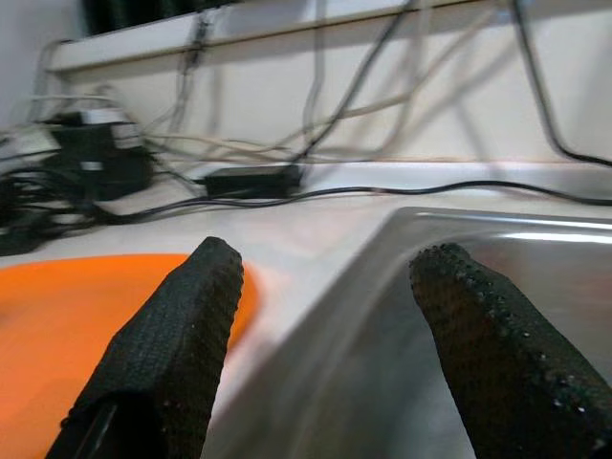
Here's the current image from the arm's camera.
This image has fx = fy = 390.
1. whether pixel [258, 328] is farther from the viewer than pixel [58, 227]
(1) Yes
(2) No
2
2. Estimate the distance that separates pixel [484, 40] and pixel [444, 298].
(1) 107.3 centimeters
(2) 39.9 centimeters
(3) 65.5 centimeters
2
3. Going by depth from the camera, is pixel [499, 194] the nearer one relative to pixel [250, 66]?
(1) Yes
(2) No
1
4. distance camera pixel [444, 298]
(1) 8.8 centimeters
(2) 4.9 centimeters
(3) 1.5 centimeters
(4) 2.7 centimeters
1
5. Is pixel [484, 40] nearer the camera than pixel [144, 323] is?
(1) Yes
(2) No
2
